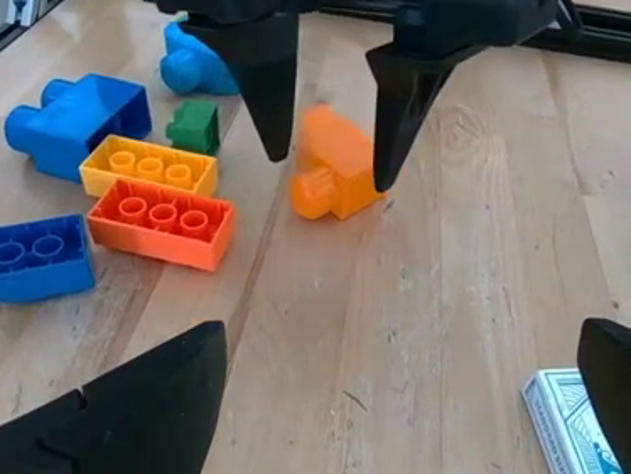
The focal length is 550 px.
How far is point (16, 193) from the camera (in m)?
0.296
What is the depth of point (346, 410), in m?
0.230
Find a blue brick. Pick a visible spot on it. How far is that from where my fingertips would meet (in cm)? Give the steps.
Where the fingertips would meet: at (401, 340), depth ≈ 10.9 cm
Blue brick: at (29, 258), depth ≈ 24.1 cm
Forward = object depth − fingertip depth = 24.1 − 10.9 = 13.2 cm
Right of the fingertips ≈ -15.3 cm
Down from the fingertips ≈ -1.3 cm
Distance = √(forward² + right² + down²) = √(13.2² + (-15.3)² + (-1.3)²) = 20.2 cm
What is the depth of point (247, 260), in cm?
28.2
